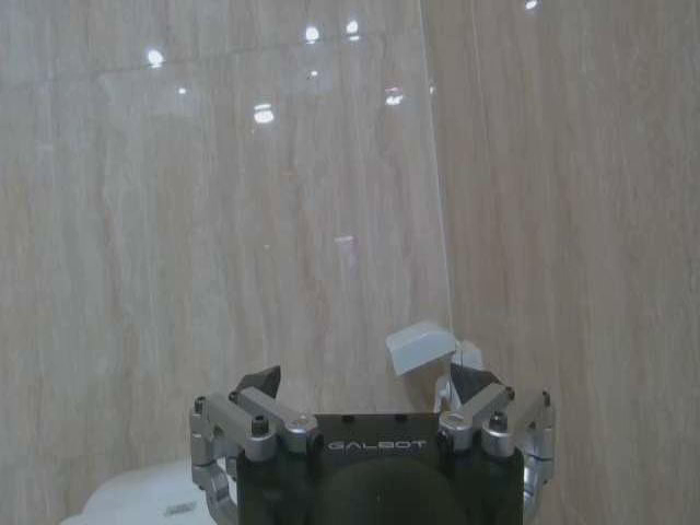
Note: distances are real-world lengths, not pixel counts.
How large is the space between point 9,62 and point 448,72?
3.016ft

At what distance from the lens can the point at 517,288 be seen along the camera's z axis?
0.46 meters

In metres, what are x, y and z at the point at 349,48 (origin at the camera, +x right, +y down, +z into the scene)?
(-0.012, -0.358, 0.761)

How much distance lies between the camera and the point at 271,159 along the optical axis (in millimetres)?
747

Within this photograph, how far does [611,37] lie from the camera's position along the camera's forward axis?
0.28 metres

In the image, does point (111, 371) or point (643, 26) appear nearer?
point (643, 26)

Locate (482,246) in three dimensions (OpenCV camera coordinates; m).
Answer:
(0.200, -0.028, 0.556)

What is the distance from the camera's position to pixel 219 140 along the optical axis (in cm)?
75.0

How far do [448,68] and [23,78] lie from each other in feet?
2.92

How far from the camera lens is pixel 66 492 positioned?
2.322ft

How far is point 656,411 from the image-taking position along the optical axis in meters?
0.26

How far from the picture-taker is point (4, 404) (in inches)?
28.33

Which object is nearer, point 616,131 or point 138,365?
point 616,131

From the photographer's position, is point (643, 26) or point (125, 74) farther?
point (125, 74)

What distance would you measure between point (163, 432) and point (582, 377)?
0.73 meters

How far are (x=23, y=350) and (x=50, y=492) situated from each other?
223 millimetres

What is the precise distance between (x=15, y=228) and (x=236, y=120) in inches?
19.40

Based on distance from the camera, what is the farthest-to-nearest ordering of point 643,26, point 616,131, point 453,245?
point 453,245
point 616,131
point 643,26

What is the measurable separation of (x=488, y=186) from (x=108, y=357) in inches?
30.07

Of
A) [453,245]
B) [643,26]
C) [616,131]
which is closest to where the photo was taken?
[643,26]

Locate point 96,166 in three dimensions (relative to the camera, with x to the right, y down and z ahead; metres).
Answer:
(-0.549, -0.166, 0.748)

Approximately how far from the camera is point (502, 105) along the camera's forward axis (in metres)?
0.46

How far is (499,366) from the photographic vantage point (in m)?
0.53
